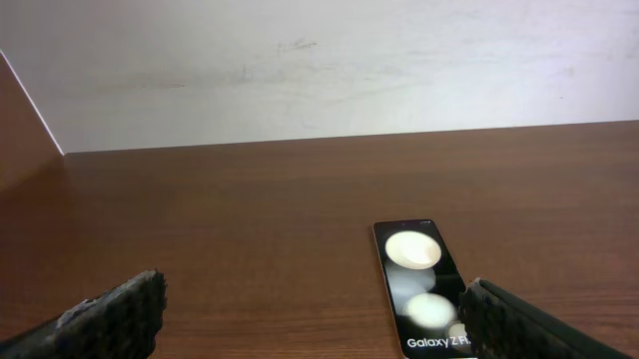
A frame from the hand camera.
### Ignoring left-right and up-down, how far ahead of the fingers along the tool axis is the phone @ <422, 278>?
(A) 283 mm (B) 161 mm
(B) 161 mm

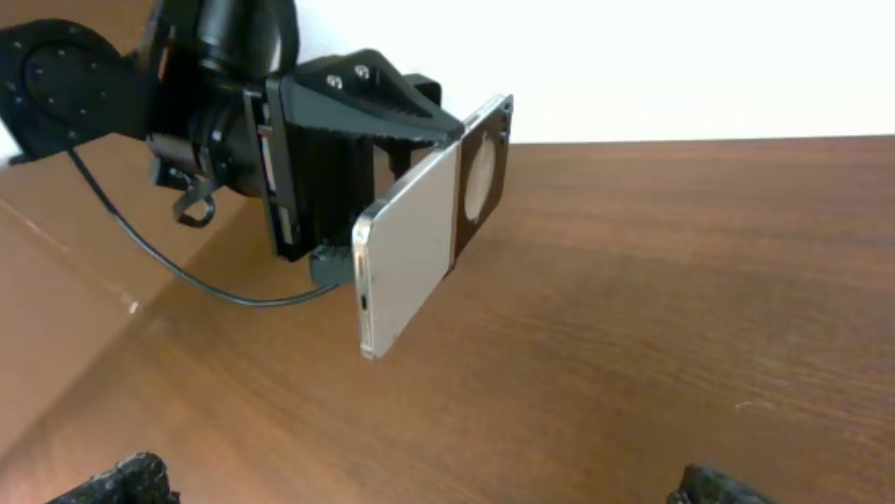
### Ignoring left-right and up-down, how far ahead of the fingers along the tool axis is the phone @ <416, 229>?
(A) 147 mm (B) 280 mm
(A) 147 mm

